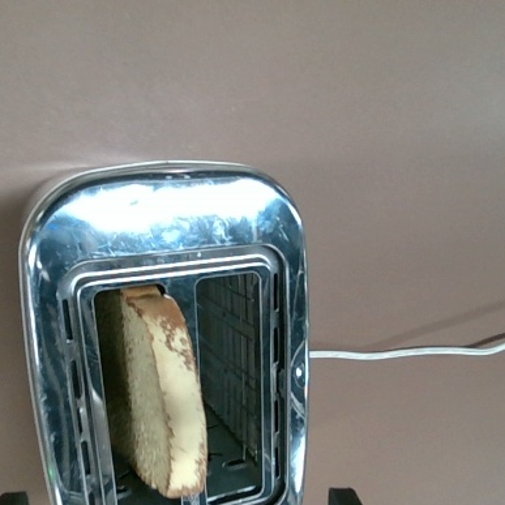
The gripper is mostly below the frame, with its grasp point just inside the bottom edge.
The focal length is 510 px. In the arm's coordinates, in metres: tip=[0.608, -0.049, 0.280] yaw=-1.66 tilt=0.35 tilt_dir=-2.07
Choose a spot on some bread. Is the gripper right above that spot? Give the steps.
Bread: pixel (153, 392)
Spot straight below the gripper: (121, 376)
Error right in the picture ~ 0.009 m
Error up in the picture ~ 0.005 m (measured in the arm's xy plane; from this camera angle, the point appears below the landing spot)
Picture right, in the arm's axes = (cos(yaw), sin(yaw)) = (cos(-1.66), sin(-1.66)) = (-0.089, -0.996)
Picture up, in the arm's axes = (-sin(yaw), cos(yaw)) = (0.996, -0.089)
Move = error right * picture right + error up * picture up = 0.009 * (-0.089, -0.996) + 0.005 * (0.996, -0.089) = (0.004, -0.009) m
Target = tip + move = (0.608, -0.049) + (0.004, -0.009) = (0.612, -0.058) m
Distance to move = sqrt(0.004**2 + (-0.009)**2) = 0.010 m
Lined up (within 0.02 m)? 0.010 < 0.02, so yes
